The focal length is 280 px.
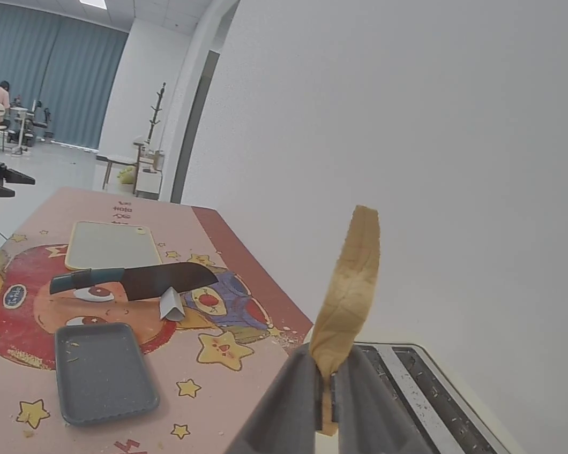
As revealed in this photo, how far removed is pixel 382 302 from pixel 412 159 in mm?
220

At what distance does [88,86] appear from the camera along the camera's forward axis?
453.2cm

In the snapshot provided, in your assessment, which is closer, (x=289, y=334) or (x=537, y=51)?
(x=537, y=51)

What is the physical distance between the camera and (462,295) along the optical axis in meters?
0.29

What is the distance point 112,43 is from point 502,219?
6.64 metres

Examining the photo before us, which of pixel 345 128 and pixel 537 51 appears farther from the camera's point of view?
pixel 345 128

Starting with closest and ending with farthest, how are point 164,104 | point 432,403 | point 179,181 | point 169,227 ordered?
1. point 432,403
2. point 169,227
3. point 179,181
4. point 164,104

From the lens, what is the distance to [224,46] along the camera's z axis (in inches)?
63.58

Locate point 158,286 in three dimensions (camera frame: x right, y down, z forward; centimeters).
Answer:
(-21.7, 10.4, 46.9)

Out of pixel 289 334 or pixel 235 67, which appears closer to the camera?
pixel 289 334

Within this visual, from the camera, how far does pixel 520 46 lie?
224 mm

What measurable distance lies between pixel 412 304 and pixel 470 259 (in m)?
0.10

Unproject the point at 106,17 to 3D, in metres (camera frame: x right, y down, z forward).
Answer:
(-3.528, -3.790, 4.004)

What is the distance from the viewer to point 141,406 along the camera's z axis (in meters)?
0.27

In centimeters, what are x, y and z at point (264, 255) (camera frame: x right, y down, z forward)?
(-5.3, 7.7, 74.9)

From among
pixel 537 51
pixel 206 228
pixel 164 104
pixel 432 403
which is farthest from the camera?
pixel 164 104

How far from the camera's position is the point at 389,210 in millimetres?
403

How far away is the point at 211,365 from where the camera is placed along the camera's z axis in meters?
0.37

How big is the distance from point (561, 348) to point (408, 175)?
11.69 inches

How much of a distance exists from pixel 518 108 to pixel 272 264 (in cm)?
60.4

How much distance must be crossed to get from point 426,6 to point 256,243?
0.69 m

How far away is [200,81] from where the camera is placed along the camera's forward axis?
297.6 centimetres

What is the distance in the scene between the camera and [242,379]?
1.188 feet
